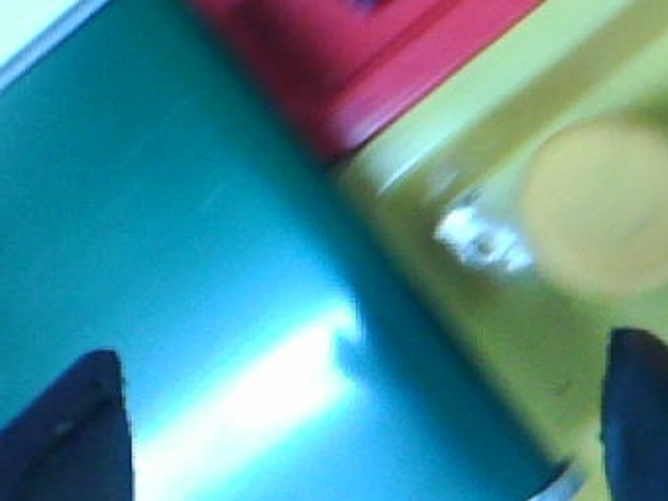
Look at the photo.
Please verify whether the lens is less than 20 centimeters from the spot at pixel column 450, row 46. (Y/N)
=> N
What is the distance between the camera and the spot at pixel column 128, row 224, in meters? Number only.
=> 0.227
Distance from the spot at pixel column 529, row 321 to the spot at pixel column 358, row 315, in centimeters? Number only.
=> 7.7
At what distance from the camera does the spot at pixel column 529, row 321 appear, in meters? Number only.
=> 0.275
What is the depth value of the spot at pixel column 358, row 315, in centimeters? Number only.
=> 21.7
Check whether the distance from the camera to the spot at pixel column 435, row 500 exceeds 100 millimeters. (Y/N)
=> Y
